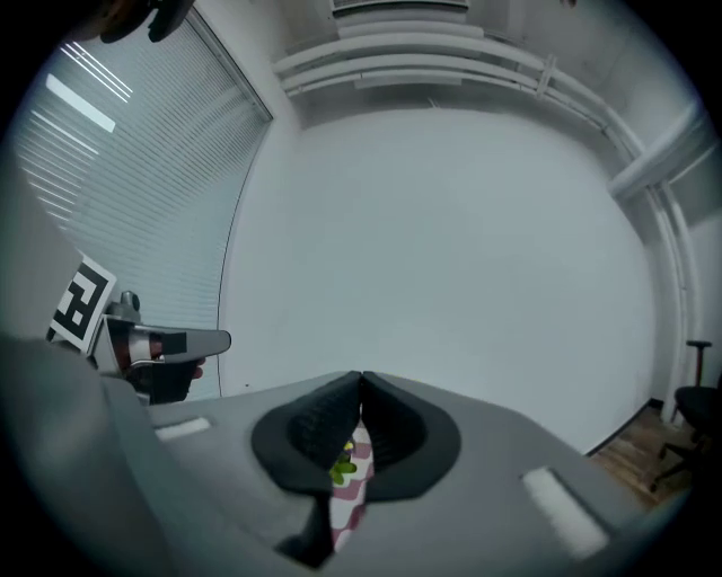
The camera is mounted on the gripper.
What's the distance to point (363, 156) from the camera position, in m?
0.870 m

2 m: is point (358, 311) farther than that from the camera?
No

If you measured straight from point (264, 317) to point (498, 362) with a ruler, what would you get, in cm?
108.9 cm

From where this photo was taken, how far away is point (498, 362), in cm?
57.4 cm

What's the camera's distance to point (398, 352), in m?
0.674 m

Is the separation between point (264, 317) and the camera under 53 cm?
No

